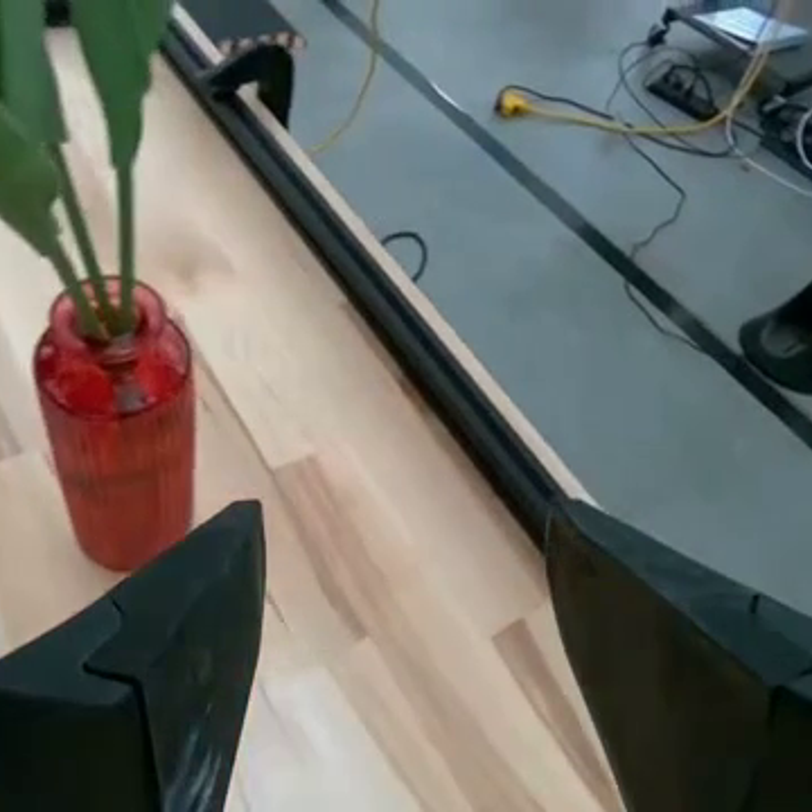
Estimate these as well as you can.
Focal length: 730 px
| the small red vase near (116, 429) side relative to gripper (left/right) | Left |
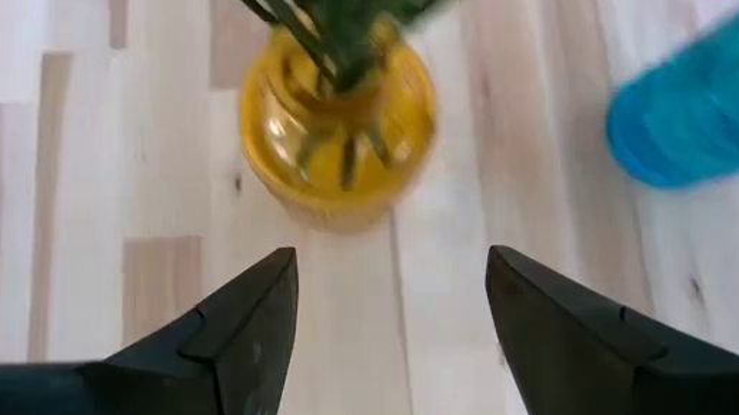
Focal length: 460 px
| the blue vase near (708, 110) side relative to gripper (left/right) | Right |
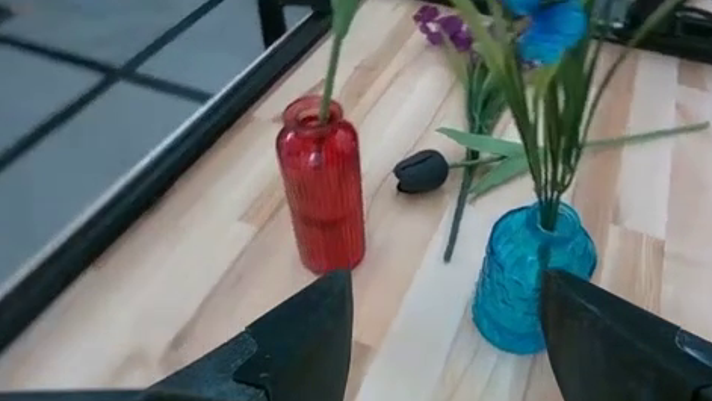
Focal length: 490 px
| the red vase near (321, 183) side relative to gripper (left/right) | Left |
